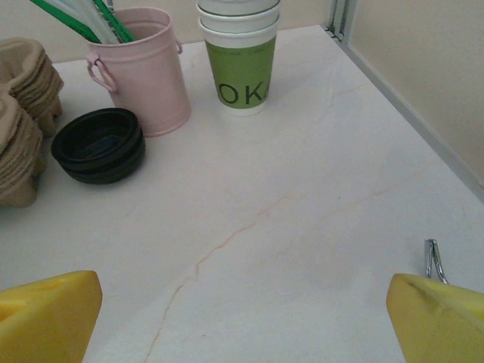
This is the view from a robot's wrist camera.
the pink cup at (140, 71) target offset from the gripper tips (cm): 11 to the left, then 4 up, then 25 forward
